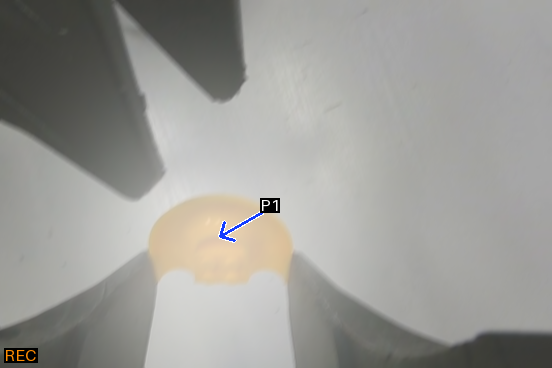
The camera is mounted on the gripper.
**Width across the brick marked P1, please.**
About 5 centimeters

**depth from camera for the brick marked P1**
About 13 centimeters

